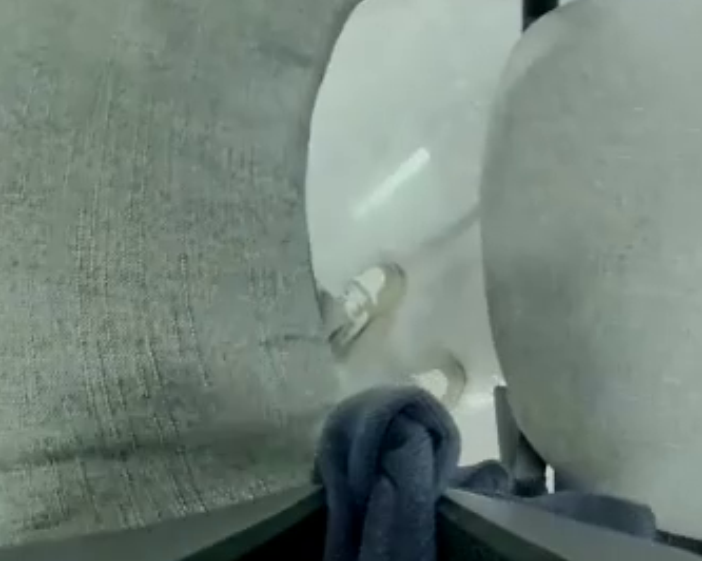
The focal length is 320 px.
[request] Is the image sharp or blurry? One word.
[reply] Blurry
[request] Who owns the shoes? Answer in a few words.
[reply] Can't tell from the photo.
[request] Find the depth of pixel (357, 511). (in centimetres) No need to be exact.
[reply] 7 cm
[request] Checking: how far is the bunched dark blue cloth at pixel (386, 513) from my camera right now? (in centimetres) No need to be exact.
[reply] 7 cm
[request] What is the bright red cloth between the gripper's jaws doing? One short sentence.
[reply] The cloth between the jaws is dark blue, not red, and it is bunched up there.
